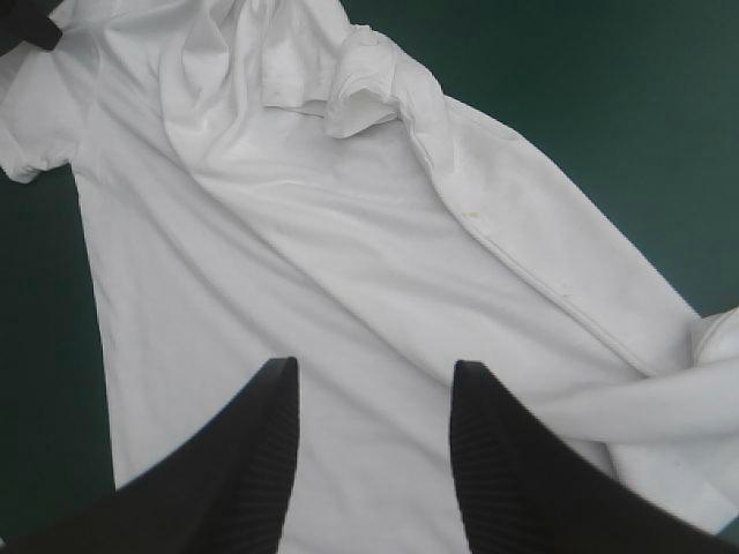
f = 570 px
<question>what is distance of the spot at pixel column 656, row 481 to the camera
(Unit: centimetres)</question>
<answer>29.4 cm</answer>
<question>Work out how far the cloth at column 289, row 232 is from the camera's viewpoint. (Unit: centimetres)</question>
<answer>39.4 cm</answer>
<question>What's the spatial distance between the cloth at column 289, row 232 and the spot at pixel column 656, row 481, in centimetres?</question>
<answer>26.0 cm</answer>
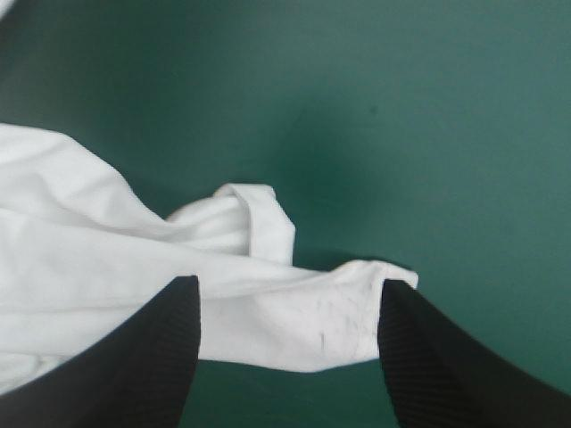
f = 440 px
<question>what is distance of the T-shirt at column 90, row 242 to the camera
(Unit: centimetres)</question>
<answer>23.4 cm</answer>
<question>Work out how far the spot at pixel column 290, row 265 is from the camera's viewpoint. (Unit: centimetres)</question>
<answer>22.5 cm</answer>
<question>What's the spatial distance between the spot at pixel column 106, row 132 and the T-shirt at column 90, row 242, in centimetres?</question>
<answer>5.9 cm</answer>
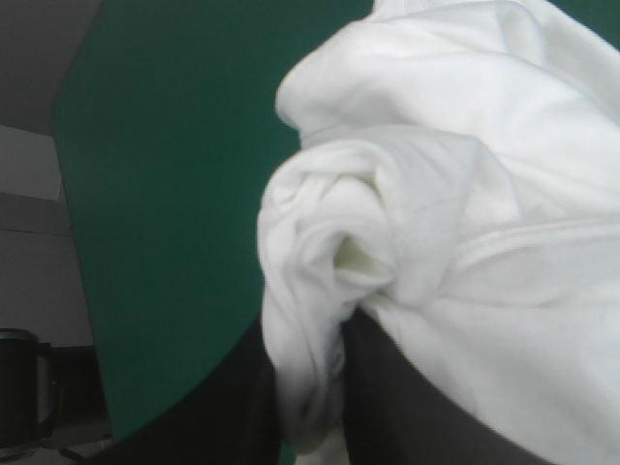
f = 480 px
<question>what is distance of the spot at pixel column 132, row 277 to the camera
(Unit: centimetres)</question>
<answer>38.7 cm</answer>
<question>Work out how far the spot at pixel column 313, row 363 is from the camera's viewpoint. (Unit: centimetres)</question>
<answer>9.4 cm</answer>
<question>What's the spatial distance between the spot at pixel column 294, row 23 and the spot at pixel column 580, row 142, in centimetres?</question>
<answer>20.7 cm</answer>
